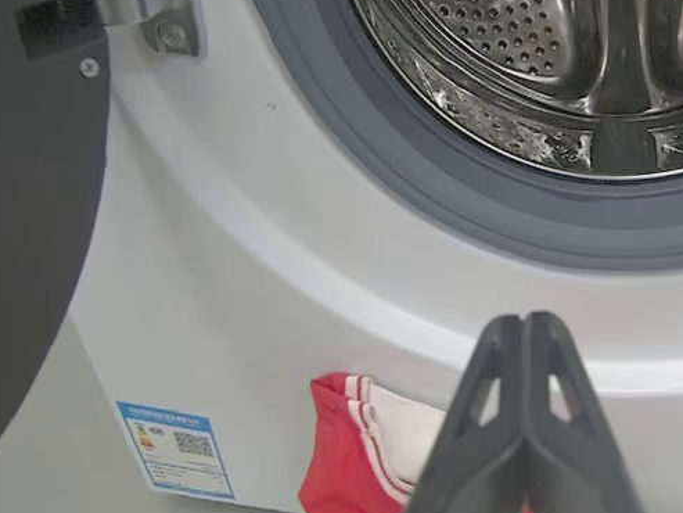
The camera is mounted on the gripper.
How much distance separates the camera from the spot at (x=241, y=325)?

0.432 m

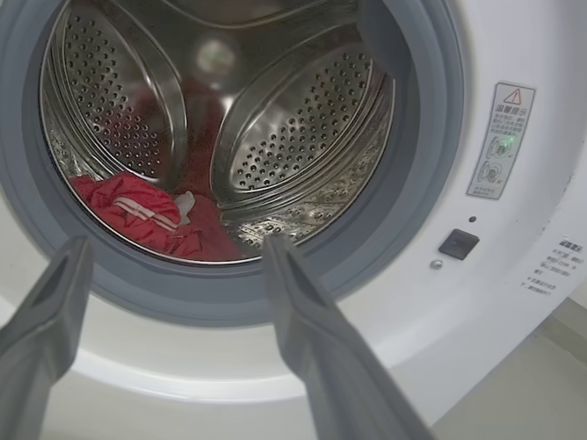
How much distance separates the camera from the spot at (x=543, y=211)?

0.344 m

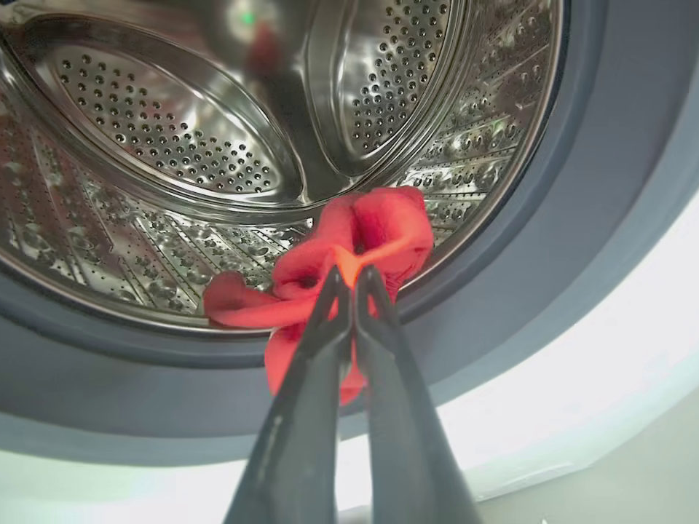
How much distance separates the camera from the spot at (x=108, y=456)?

0.176 m

